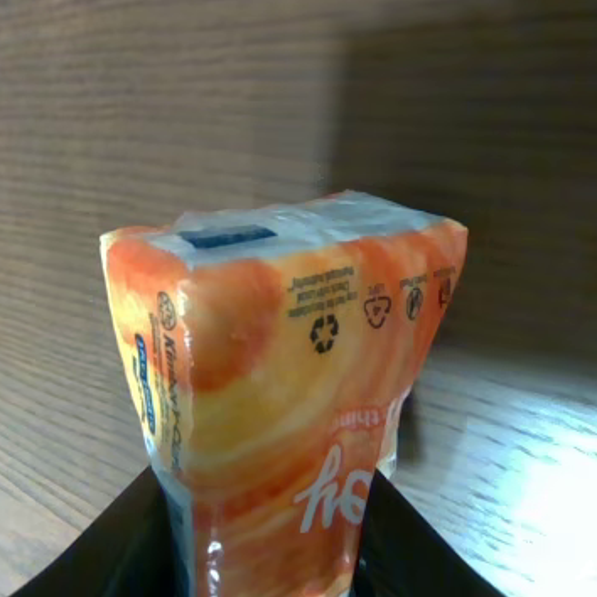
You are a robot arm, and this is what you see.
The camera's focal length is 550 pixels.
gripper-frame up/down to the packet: 4.4 centimetres up
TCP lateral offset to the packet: 0.4 centimetres to the right
